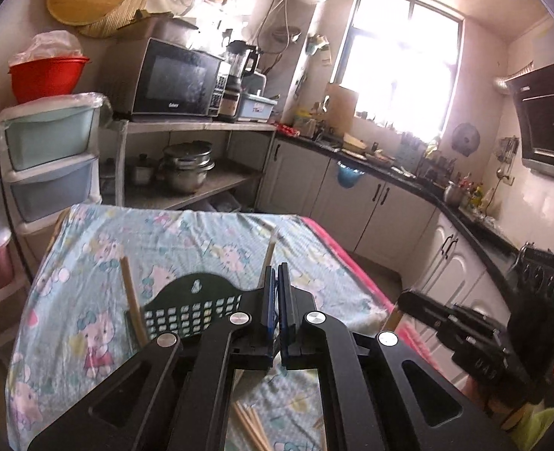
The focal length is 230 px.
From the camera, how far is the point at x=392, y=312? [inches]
6 in
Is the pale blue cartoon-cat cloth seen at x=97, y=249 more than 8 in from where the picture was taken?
yes
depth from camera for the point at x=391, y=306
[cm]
49 cm
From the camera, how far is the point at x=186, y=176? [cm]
95 cm
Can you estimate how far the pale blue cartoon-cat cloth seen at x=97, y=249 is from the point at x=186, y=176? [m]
0.63 m
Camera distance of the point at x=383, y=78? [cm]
163 cm
